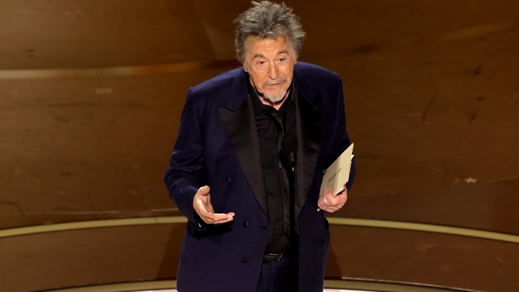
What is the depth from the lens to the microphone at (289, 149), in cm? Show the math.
Edges: (290, 131), (289, 170)
Actual span parallel to the image plane ≈ 11.3 cm
Span in pixels = sqrt((290 - 289)^2 + (170 - 131)^2) = 39 px
Focal length ≈ 5270 px
Distance = focal length * actual span / span in pixels = 5270 * 11.3 / 39 = 1526.9 cm
